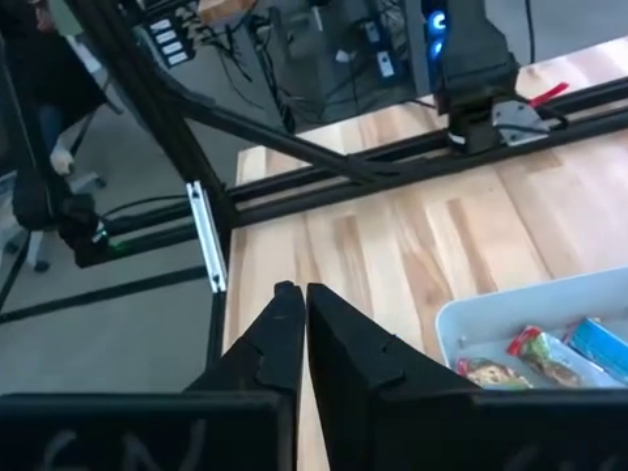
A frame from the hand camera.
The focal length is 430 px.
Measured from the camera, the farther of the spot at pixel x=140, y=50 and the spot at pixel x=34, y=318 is the spot at pixel x=34, y=318.
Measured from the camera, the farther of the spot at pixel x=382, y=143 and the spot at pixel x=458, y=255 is the spot at pixel x=382, y=143.
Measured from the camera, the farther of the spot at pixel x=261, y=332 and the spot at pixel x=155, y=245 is the spot at pixel x=155, y=245.
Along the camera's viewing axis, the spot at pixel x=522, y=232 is 51 centimeters out.
